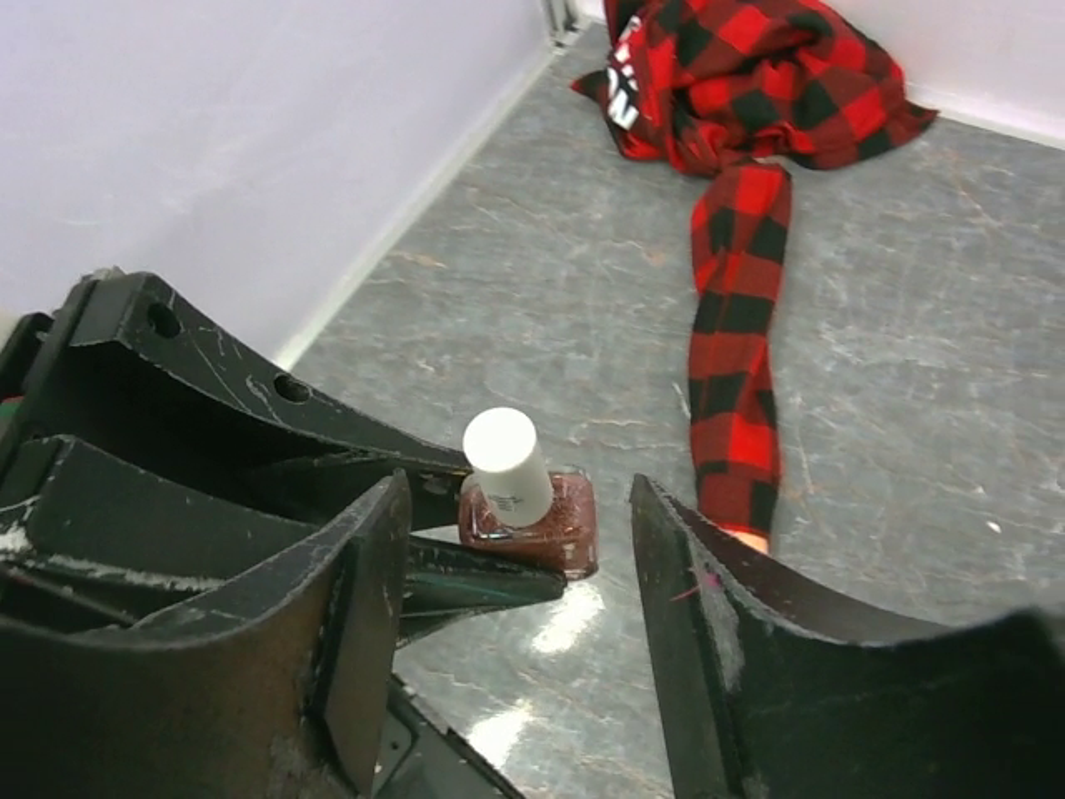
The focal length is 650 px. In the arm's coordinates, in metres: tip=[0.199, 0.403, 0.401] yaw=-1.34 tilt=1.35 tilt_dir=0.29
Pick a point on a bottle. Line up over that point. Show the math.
Bottle: at (523, 511)
Going straight down, the gripper lands at: (521, 491)
Error right in the image ≈ -0.001 m
Error up in the image ≈ -0.003 m
Image right, in the arm's axes = (cos(yaw), sin(yaw)) = (cos(-1.34), sin(-1.34)) = (0.229, -0.973)
Image up, in the arm's axes = (-sin(yaw), cos(yaw)) = (0.973, 0.229)
Move = error right × image right + error up × image up = -0.001 × (0.229, -0.973) + (-0.003) × (0.973, 0.229) = (-0.003, 0.000) m
Target = tip + move = (0.199, 0.403) + (-0.003, 0.000) = (0.196, 0.403) m
Length of the move = √((-0.003)² + 0.000²) = 0.003 m
Already lined up (within 0.02 m)? 0.003 < 0.02, so yes
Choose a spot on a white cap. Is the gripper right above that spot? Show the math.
White cap: at (501, 445)
Going straight down, the gripper lands at: (521, 491)
Error right in the image ≈ 0.000 m
Error up in the image ≈ 0.004 m
Image right, in the arm's axes = (cos(yaw), sin(yaw)) = (cos(-1.34), sin(-1.34)) = (0.229, -0.973)
Image up, in the arm's axes = (-sin(yaw), cos(yaw)) = (0.973, 0.229)
Move = error right × image right + error up × image up = 0.000 × (0.229, -0.973) + 0.004 × (0.973, 0.229) = (0.004, 0.001) m
Target = tip + move = (0.199, 0.403) + (0.004, 0.001) = (0.203, 0.404) m
Length of the move = √(0.004² + 0.001²) = 0.004 m
Lined up (within 0.02 m)? 0.004 < 0.02, so yes
